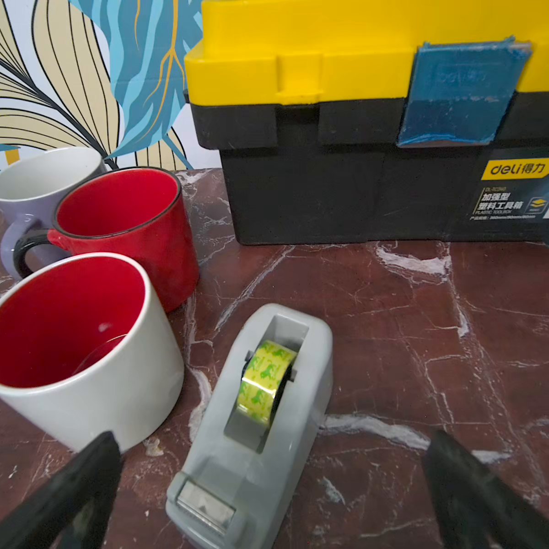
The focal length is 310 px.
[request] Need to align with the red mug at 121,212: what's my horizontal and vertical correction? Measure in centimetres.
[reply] Left by 12.8 centimeters, up by 1.2 centimeters
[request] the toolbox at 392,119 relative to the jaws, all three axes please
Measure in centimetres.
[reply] Right by 8.0 centimeters, up by 8.0 centimeters, forward by 16.7 centimeters
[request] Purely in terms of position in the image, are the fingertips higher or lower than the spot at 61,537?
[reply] Higher
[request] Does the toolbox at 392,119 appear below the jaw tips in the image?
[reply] No
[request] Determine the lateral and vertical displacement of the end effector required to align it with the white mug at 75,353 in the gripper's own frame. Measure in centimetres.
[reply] Left by 13.4 centimeters, down by 5.2 centimeters
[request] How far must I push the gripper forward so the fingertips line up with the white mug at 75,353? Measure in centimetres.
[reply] Around 10.0 centimeters
